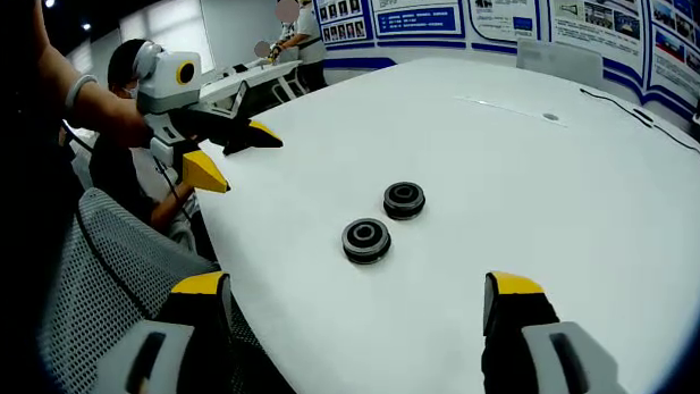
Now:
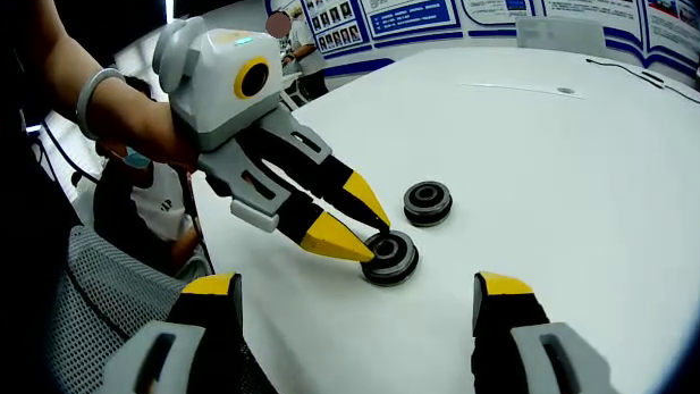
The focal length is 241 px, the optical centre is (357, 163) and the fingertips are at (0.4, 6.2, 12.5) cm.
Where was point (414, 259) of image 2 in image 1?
[386, 243]
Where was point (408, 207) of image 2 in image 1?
[387, 201]
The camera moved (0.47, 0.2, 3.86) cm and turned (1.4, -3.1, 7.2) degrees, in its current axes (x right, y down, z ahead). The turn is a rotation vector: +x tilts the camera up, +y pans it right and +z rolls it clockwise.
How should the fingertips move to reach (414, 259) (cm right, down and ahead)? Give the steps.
In image 1: (386, 243)
Lens distortion: too large to triangulate
Estimated depth: about 15.6 cm
Right of the camera: about 4.0 cm
Down from the camera: about 6.7 cm
From the fingertips = (right, down, depth) - fingertips = (4.0, 6.7, 15.6) - (0.4, 6.2, 12.5) = (3.6, 0.5, 3.1) cm
Between the fingers? no
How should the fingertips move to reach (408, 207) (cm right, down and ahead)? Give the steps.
In image 1: (387, 201)
Lens distortion: small
With the camera's turn undone = (387, 201) rotated by (-1.4, 3.1, -7.2) degrees = (405, 202)
Disparity in y = 202 - 207 = -5 px, too small to triangulate
Estimated depth: about 19.8 cm
Right of the camera: about 4.4 cm
Down from the camera: about 3.7 cm
From the fingertips = (right, down, depth) - fingertips = (4.4, 3.7, 19.8) - (0.4, 6.2, 12.5) = (4.0, -2.5, 7.3) cm
Between the fingers? no
